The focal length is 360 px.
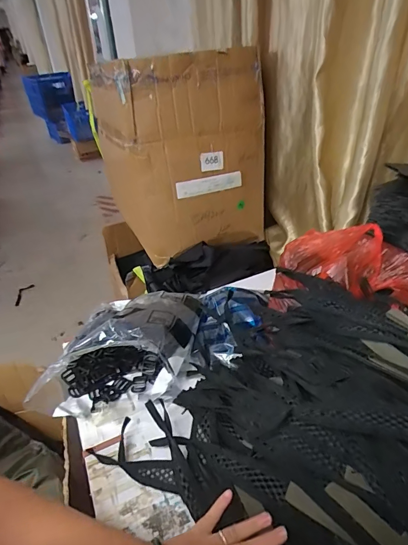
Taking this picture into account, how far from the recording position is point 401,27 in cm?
71.7

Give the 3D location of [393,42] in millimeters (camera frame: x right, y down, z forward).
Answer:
(384, -466, 724)

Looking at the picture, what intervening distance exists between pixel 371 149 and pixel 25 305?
1.883m

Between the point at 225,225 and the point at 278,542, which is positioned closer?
the point at 278,542

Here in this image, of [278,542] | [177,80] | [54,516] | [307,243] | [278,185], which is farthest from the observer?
[278,185]

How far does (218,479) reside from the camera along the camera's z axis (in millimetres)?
469

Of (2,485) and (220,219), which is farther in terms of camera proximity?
(220,219)

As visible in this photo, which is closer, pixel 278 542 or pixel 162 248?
pixel 278 542

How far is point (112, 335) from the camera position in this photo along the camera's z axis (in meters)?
0.605

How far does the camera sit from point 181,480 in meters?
0.476

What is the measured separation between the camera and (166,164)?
1.006 meters

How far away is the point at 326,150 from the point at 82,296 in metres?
1.571

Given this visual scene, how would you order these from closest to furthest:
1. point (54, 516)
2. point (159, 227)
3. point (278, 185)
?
point (54, 516), point (159, 227), point (278, 185)

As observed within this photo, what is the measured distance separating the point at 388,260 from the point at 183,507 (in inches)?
19.67

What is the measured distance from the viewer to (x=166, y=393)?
1.969 feet

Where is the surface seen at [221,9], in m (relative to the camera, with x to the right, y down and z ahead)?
(0.063, -0.962, 1.310)

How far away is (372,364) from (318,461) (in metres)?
0.139

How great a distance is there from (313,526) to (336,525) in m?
0.025

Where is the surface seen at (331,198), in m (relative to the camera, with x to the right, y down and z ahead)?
(0.388, -0.226, 1.092)

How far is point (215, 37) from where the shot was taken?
1.379m

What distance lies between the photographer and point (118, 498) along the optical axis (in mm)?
487

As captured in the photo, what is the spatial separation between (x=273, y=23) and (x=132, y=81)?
0.464 metres

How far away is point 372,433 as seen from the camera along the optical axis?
400mm
